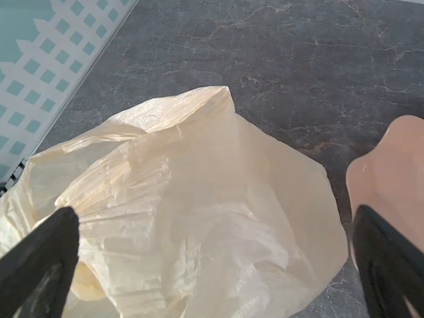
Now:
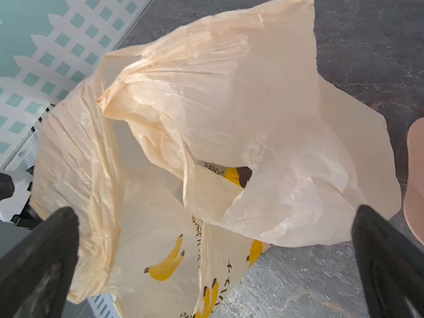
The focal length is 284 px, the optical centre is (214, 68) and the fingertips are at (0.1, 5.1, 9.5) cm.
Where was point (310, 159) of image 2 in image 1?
[250, 246]
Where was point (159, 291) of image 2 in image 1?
out of view
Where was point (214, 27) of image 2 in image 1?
[132, 154]
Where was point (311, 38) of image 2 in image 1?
[232, 128]
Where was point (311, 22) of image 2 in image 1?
[229, 111]
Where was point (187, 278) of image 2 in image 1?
out of view
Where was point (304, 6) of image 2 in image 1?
[220, 100]
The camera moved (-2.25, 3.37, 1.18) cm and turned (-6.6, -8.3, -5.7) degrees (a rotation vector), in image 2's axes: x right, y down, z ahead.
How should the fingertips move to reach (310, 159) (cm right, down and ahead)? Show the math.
Match in image 1: (250, 246)
Lens distortion: small, but non-square pixels can throw off triangulation
Depth ~ 18.0 cm
Right of the camera ~ 6.1 cm
Down from the camera ~ 5.4 cm
Offset = (right, down, depth) - fingertips = (6.1, 5.4, 18.0) - (0.1, 5.1, 9.5) = (6.0, 0.3, 8.5) cm
Would the fingertips close on that exact spot? no
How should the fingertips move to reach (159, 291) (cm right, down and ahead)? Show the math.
Match in image 1: out of view, so can't triangulate
Depth ~ 27.8 cm
Right of the camera ~ -5.4 cm
Down from the camera ~ 20.3 cm
Offset = (right, down, depth) - fingertips = (-5.4, 20.3, 27.8) - (0.1, 5.1, 9.5) = (-5.5, 15.2, 18.3) cm
Would the fingertips close on that exact spot? no
